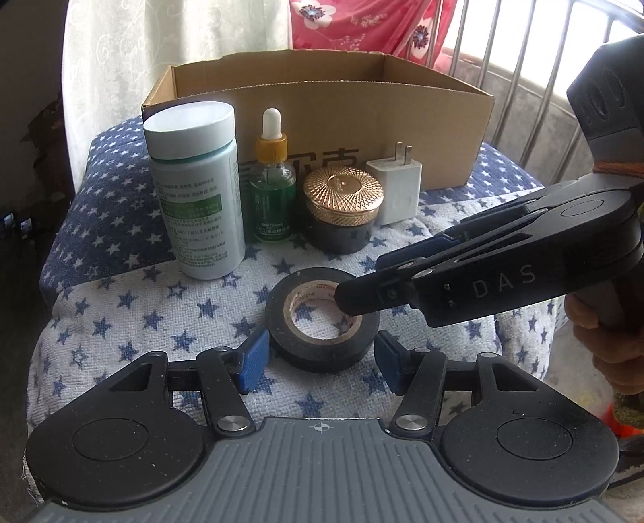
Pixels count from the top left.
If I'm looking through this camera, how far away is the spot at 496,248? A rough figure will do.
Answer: 9 cm.
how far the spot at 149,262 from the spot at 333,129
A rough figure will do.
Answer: 16 cm.
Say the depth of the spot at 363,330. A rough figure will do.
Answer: 16 cm.
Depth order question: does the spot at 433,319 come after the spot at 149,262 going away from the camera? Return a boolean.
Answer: False
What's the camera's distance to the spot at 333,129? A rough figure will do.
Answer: 20 cm.
